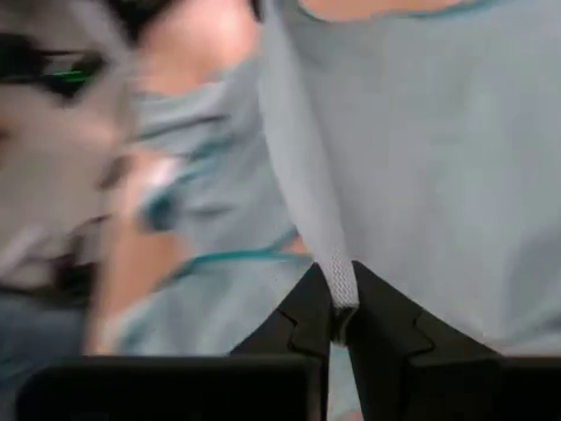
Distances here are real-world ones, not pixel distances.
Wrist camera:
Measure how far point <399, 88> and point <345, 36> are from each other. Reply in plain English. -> The 3D distance between point <399, 88> and point <345, 36> comes to 0.075 m.
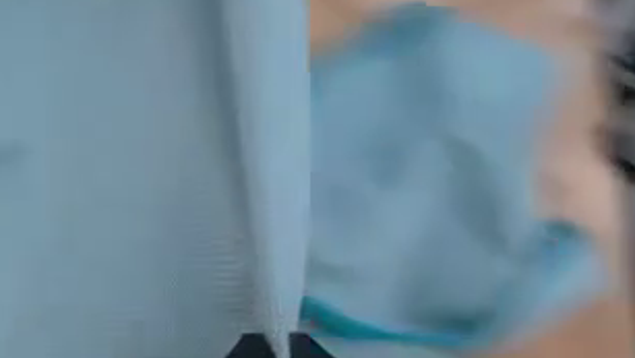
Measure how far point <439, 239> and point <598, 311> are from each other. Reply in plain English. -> The 3D distance between point <439, 239> and point <598, 311> comes to 0.189 m.
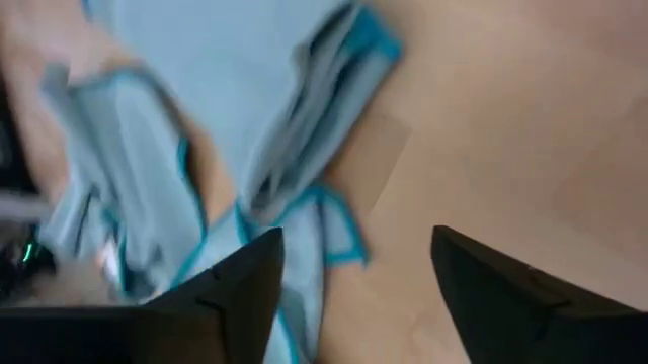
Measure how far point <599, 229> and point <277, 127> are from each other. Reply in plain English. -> The 3D distance between point <599, 229> and point <277, 127> comes to 0.128 m.
